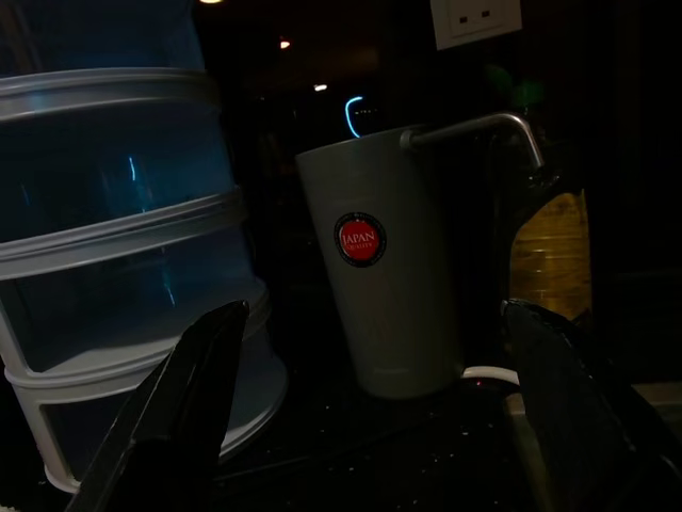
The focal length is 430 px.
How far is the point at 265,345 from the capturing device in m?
0.47

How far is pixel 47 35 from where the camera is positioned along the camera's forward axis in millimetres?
341

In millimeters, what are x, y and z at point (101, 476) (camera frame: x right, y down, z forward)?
(-34, 32, 61)

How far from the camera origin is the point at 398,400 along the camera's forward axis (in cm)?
39.3

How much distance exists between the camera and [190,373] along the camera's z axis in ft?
0.25

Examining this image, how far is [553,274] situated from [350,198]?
0.658 ft

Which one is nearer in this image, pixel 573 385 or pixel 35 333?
pixel 573 385

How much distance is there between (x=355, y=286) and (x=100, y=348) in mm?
213

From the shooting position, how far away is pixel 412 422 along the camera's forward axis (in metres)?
0.36

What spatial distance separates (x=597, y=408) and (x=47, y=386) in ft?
1.19

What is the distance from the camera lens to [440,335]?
38.1 centimetres

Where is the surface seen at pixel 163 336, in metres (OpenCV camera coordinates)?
(-0.142, 0.073, 0.348)

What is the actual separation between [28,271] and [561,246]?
1.369 ft

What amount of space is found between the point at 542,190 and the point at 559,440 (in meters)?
0.33

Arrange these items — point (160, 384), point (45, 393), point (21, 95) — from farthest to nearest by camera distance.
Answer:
point (45, 393), point (21, 95), point (160, 384)

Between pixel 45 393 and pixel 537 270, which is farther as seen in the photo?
pixel 537 270

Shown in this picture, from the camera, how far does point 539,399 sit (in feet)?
0.29

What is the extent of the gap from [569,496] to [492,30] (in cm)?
41.7

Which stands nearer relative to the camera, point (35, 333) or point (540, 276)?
point (35, 333)

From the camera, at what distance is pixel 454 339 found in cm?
39.4

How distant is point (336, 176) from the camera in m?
0.35

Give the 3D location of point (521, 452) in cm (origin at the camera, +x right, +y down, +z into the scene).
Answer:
(13.4, 15.1, 31.4)

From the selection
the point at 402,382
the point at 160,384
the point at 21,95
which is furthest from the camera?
the point at 402,382
